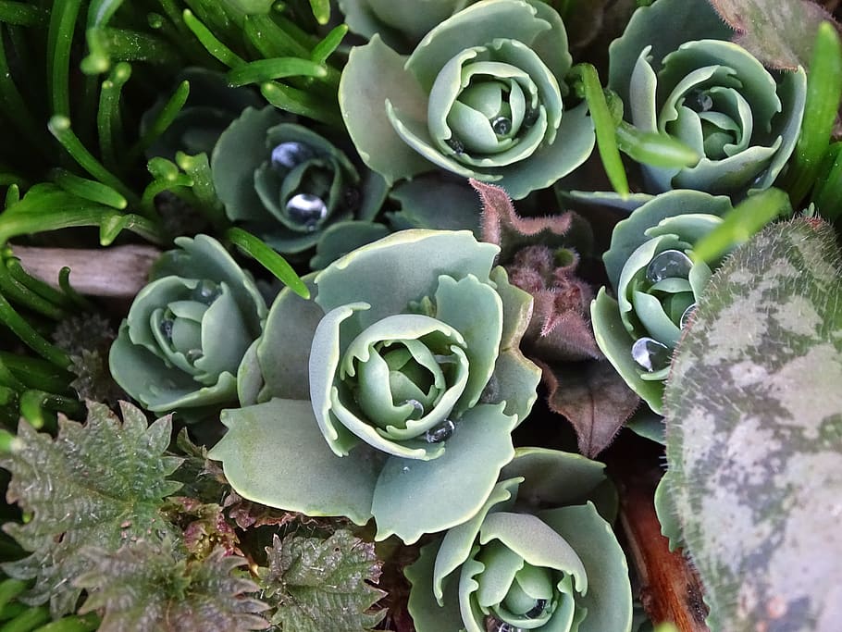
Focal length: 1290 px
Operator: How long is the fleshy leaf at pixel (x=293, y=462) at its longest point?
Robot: 0.8 in
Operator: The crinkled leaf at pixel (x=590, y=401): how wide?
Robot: 0.3 in
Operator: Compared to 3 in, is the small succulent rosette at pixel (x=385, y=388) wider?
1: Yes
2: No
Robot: 2
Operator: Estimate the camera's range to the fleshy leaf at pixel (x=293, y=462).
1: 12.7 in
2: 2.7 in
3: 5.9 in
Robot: 3
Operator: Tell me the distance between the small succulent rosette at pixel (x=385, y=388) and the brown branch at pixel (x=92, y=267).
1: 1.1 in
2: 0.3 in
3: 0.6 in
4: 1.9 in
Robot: 4
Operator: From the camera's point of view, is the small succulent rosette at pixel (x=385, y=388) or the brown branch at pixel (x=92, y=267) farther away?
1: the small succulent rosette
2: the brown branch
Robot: 2
